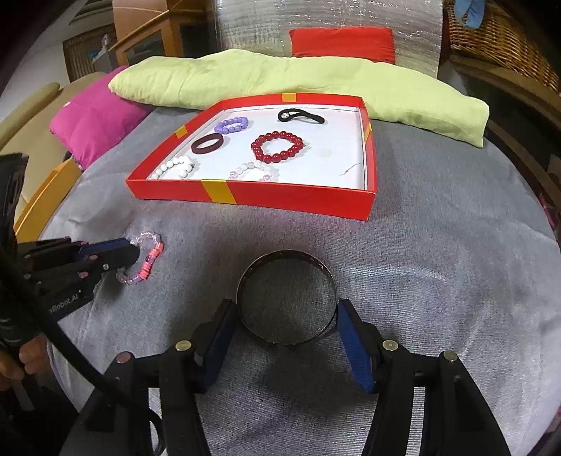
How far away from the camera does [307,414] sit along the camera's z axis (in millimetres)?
90

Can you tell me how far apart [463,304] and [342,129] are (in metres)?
0.255

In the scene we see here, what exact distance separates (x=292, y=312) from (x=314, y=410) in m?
0.061

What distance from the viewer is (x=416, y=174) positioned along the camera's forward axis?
0.664 feet

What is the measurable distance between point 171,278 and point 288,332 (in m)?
0.095

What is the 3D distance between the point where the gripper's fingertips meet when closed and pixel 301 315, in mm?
11

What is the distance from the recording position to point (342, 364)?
0.104m

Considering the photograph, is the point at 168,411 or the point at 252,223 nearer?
the point at 168,411

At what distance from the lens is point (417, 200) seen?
17.7 cm

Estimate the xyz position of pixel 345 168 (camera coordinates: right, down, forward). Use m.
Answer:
(0.062, -0.080, 0.203)

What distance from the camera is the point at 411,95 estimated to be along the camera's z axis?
0.263m

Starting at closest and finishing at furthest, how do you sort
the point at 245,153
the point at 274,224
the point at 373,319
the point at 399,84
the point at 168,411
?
the point at 168,411 < the point at 373,319 < the point at 274,224 < the point at 245,153 < the point at 399,84

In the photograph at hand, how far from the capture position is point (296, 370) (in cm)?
10.5

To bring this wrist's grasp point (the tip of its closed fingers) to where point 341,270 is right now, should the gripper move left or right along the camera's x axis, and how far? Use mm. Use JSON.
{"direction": "right", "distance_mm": 37}

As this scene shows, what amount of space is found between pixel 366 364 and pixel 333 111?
1.183ft

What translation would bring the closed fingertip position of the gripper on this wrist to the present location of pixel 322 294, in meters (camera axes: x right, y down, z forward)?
(0.022, -0.007, 0.001)

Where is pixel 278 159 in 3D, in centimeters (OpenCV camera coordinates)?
(-0.6, -9.0, 21.0)

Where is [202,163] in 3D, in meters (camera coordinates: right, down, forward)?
(-0.098, -0.100, 0.232)

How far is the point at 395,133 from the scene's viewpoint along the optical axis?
0.882 feet

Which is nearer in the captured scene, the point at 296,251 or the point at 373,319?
the point at 373,319

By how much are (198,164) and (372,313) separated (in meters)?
0.238

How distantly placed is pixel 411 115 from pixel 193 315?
0.417 m

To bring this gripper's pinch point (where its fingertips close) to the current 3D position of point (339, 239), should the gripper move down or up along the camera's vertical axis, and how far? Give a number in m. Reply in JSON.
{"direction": "up", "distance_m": 0.042}

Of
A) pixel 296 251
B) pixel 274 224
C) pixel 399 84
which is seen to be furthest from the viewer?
pixel 399 84

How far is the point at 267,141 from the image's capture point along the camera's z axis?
24.4 centimetres

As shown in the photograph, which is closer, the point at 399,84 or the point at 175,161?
the point at 175,161

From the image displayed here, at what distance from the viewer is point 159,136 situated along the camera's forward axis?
337mm
